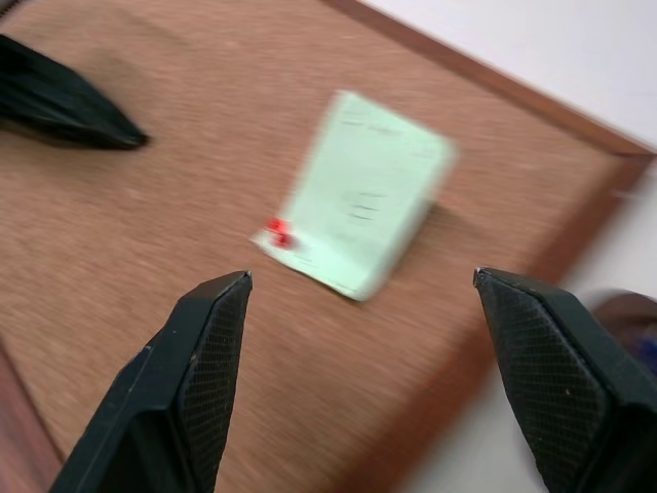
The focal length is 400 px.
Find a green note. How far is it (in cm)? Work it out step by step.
Location: (356, 205)
Edges: (311, 276), (403, 118)
Apparent size = √((403 − 311)² + (276 − 118)²) = 183 px
Physical size ≈ 7.1 cm
Distance from the camera = focal length × physical size ÷ apparent size = 400 × 7.1 ÷ 183 = 15.5 cm
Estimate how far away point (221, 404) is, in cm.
7.8
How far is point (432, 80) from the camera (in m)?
0.234
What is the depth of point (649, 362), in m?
0.143
